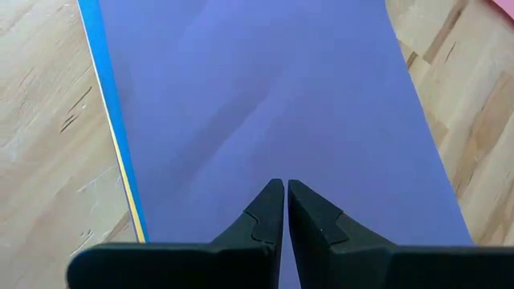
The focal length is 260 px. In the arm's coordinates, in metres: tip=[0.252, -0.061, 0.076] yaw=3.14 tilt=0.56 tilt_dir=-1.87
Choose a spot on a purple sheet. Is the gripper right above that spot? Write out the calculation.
Purple sheet: at (267, 91)
Going straight down, the gripper lands at: (252, 193)
Error right in the picture ≈ 0.011 m
Error up in the picture ≈ 0.078 m
Picture right, in the arm's axes = (cos(yaw), sin(yaw)) = (cos(3.14), sin(3.14)) = (-1.000, 0.002)
Picture up, in the arm's axes = (-sin(yaw), cos(yaw)) = (-0.002, -1.000)
Move = error right × picture right + error up × picture up = 0.011 × (-1.000, 0.002) + 0.078 × (-0.002, -1.000) = (-0.011, -0.078) m
New position = tip + move = (0.252, -0.061) + (-0.011, -0.078) = (0.241, -0.139) m
Length of the move = √((-0.011)² + (-0.078)²) = 0.079 m
Lined up (within 0.02 m)? 0.079 ≥ 0.02, so no
